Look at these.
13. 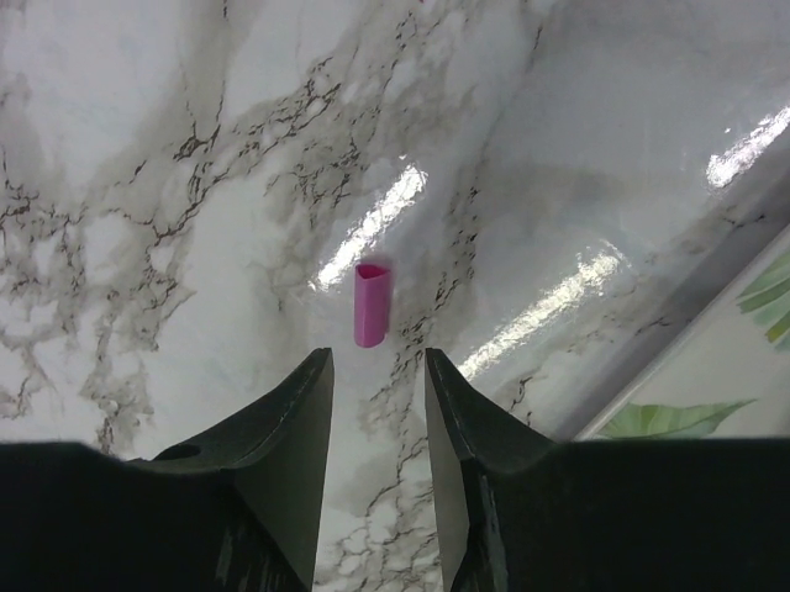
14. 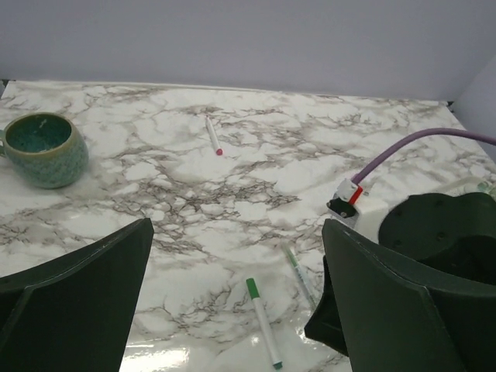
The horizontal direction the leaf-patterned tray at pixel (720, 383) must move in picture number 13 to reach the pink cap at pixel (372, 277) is left.
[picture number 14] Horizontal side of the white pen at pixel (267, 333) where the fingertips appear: left
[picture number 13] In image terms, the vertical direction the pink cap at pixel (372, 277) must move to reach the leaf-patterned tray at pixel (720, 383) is down.
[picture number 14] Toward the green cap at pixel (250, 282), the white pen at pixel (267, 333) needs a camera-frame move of 2cm left, 6cm up and 4cm forward.
